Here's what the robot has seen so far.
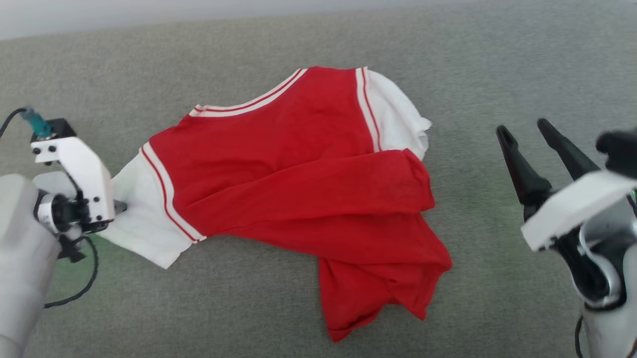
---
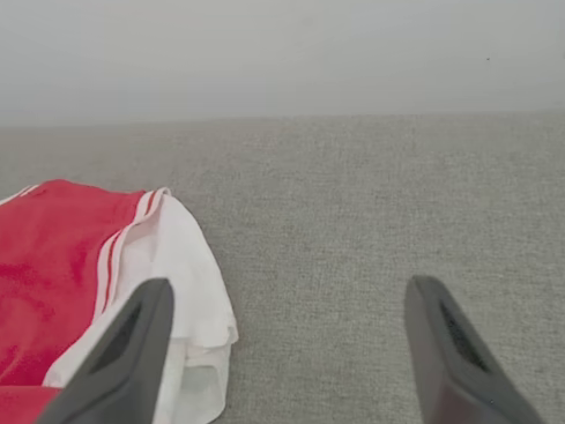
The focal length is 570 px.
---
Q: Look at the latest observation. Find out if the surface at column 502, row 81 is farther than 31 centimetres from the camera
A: yes
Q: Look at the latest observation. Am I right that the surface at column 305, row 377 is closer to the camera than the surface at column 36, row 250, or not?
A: yes
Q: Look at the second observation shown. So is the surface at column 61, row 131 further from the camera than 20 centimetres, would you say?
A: yes
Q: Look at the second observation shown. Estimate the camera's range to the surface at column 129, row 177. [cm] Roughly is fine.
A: 37 centimetres
